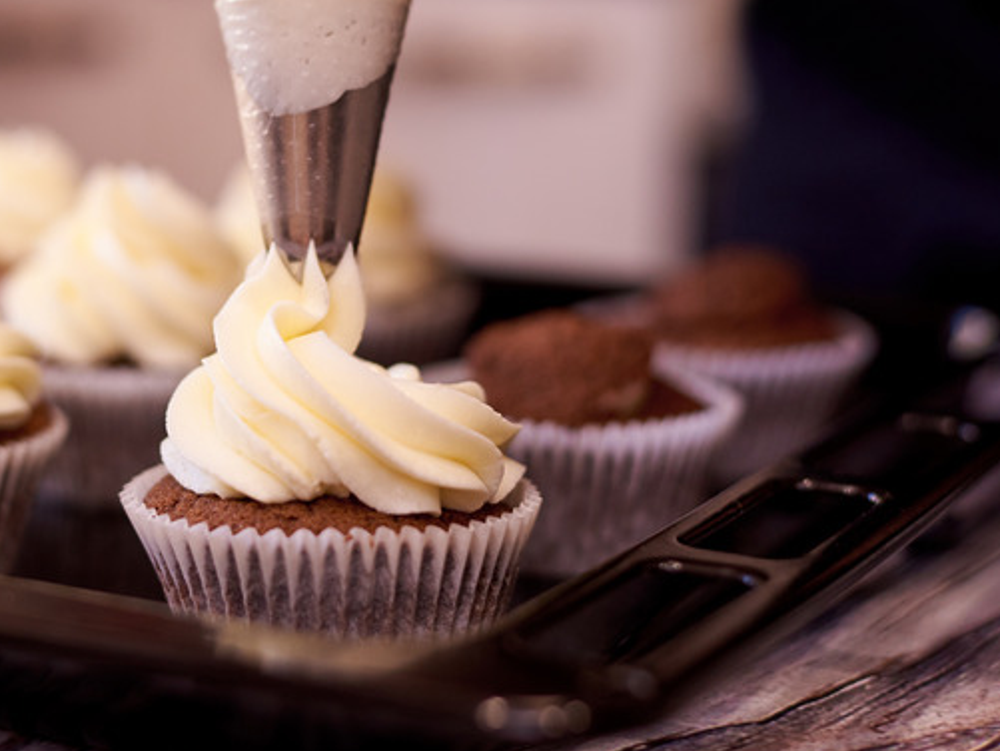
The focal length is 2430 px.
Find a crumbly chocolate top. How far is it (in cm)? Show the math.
Position in the image: (294, 512)
Edge pixels: (146, 504), (505, 512)
Apparent size = sqrt((505 - 146)^2 + (512 - 504)^2) = 359 px
Physical size ≈ 5.9 cm
Distance from the camera = focal length * physical size / apparent size = 2430 * 5.9 / 359 = 39.9 cm
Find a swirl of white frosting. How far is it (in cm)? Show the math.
Position in the image: (326, 410)
Edge pixels: (202, 366), (521, 474)
Apparent size = sqrt((521 - 202)^2 + (474 - 366)^2) = 337 px
Physical size ≈ 5.6 cm
Distance from the camera = focal length * physical size / apparent size = 2430 * 5.6 / 337 = 40.4 cm
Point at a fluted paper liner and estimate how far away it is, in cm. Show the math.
Position in the image: (340, 570)
Edge pixels: (152, 562), (515, 578)
Apparent size = sqrt((515 - 152)^2 + (578 - 562)^2) = 363 px
Physical size ≈ 6.0 cm
Distance from the camera = focal length * physical size / apparent size = 2430 * 6.0 / 363 = 40.2 cm
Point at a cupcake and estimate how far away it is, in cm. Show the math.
Position in the image: (328, 478)
Edge pixels: (184, 382), (507, 594)
Apparent size = sqrt((507 - 184)^2 + (594 - 382)^2) = 386 px
Physical size ≈ 6.4 cm
Distance from the camera = focal length * physical size / apparent size = 2430 * 6.4 / 386 = 40.3 cm
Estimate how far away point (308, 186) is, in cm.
40.6
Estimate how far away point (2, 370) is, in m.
0.47
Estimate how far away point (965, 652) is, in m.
0.41
